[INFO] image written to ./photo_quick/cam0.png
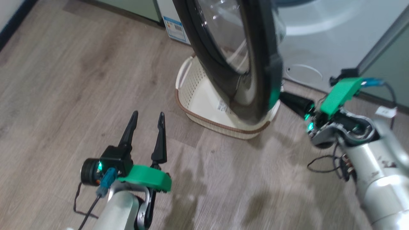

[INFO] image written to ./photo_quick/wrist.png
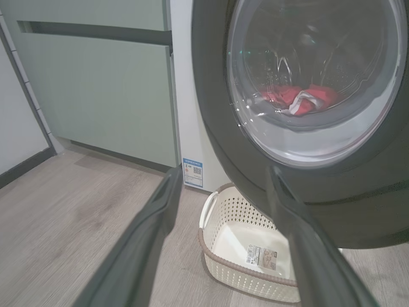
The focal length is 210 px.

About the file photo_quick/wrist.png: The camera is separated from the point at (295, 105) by 0.540 meters.
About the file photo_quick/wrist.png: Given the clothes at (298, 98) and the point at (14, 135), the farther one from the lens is the point at (14, 135).
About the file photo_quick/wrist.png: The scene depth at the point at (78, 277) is 0.564 meters.
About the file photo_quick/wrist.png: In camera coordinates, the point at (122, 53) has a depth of 0.600 meters.
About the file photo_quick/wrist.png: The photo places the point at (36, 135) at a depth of 0.935 meters.
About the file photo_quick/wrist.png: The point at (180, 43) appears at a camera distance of 0.507 meters.
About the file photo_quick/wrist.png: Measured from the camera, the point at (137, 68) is 0.608 meters away.
